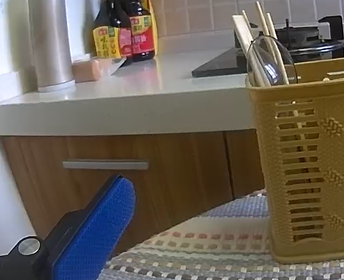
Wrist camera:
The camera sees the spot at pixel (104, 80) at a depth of 57.2 centimetres.
